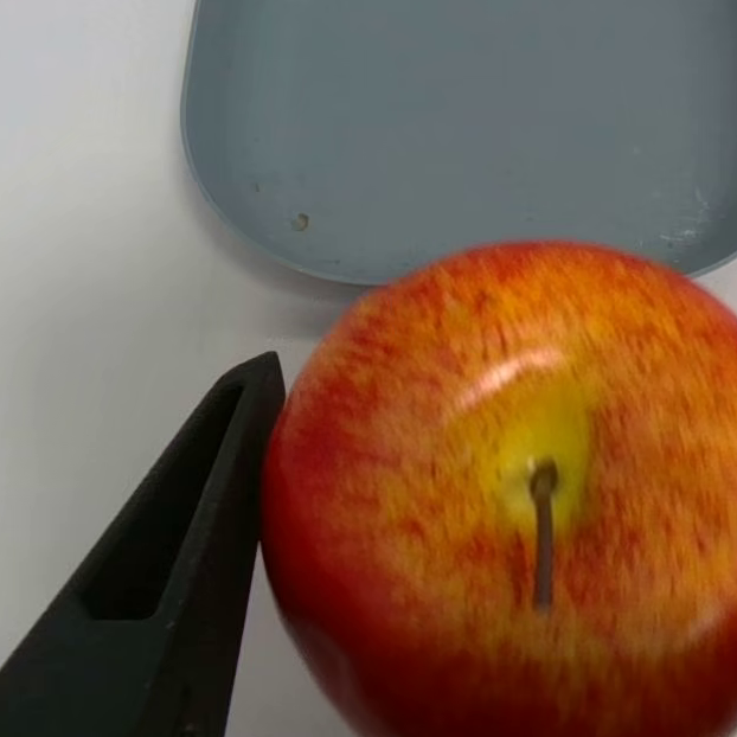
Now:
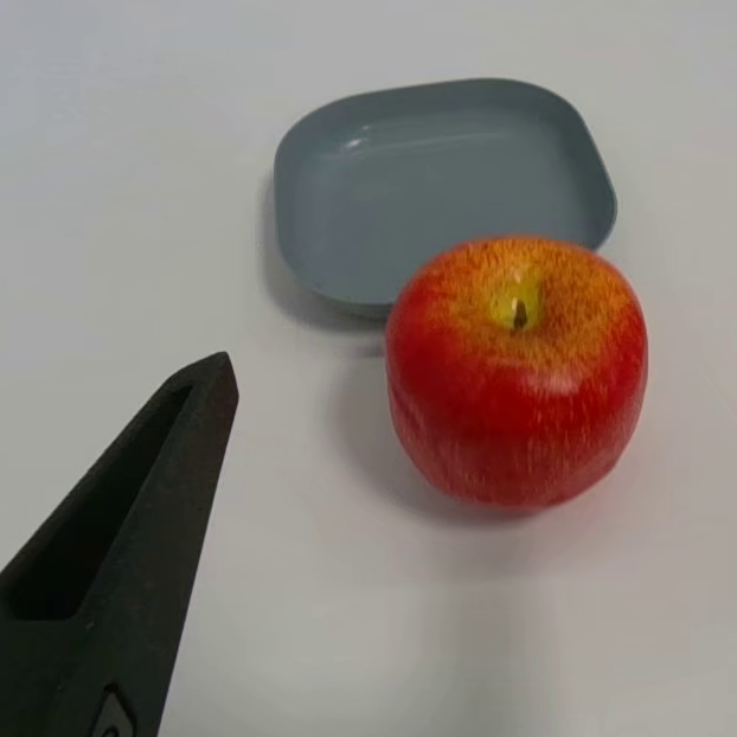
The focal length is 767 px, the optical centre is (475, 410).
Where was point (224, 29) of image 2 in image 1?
out of view
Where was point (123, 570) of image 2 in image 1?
on the gripper
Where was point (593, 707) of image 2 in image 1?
out of view
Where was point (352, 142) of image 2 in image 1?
out of view
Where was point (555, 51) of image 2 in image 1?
out of view
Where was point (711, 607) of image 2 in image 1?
out of view
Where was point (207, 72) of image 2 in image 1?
out of view
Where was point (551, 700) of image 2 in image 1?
out of view
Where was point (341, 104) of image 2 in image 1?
out of view
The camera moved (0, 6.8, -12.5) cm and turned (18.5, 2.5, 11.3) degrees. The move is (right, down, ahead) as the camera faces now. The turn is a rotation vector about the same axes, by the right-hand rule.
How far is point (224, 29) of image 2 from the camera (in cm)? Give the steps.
Match in image 1: out of view, so can't triangulate
Depth ~ 43.8 cm
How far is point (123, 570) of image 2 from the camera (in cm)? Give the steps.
Match in image 1: it moves with the camera, so can't triangulate
Depth ~ 7.8 cm
